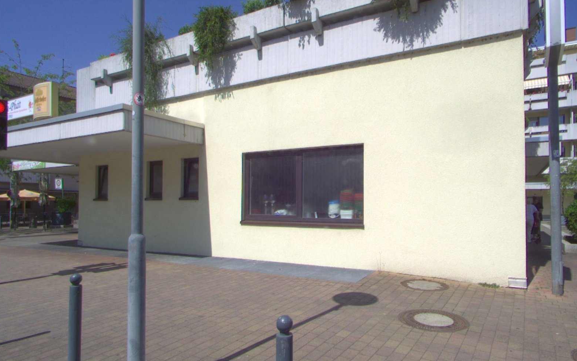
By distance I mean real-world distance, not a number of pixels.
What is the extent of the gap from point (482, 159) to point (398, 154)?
1394 mm

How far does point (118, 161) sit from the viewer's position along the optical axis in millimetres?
10748

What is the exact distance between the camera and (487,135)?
18.8 feet

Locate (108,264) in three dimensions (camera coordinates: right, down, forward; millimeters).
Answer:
(-3851, 1732, 8033)

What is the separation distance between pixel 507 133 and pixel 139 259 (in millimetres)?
7790

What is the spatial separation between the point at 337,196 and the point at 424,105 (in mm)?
2301

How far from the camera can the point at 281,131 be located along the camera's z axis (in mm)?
7856

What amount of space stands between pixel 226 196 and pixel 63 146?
15.6 feet

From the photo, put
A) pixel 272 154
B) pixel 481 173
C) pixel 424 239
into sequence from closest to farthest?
pixel 481 173, pixel 424 239, pixel 272 154

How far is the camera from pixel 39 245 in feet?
37.6

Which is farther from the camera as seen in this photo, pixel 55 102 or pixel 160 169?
pixel 160 169

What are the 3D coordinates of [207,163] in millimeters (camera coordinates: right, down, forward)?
(-1945, -387, 8987)

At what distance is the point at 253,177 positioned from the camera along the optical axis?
8482mm

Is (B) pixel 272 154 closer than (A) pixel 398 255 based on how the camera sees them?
No

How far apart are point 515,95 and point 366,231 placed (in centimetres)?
329

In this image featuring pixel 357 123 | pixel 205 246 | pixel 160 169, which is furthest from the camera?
pixel 160 169

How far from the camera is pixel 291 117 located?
772 cm

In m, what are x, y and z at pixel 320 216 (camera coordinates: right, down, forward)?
(0.67, 0.72, 7.44)

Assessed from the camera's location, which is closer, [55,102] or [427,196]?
[427,196]

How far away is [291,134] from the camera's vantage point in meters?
7.71

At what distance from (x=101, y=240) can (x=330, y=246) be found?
747 cm

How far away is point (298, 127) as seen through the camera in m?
7.62

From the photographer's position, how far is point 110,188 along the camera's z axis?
10930 mm
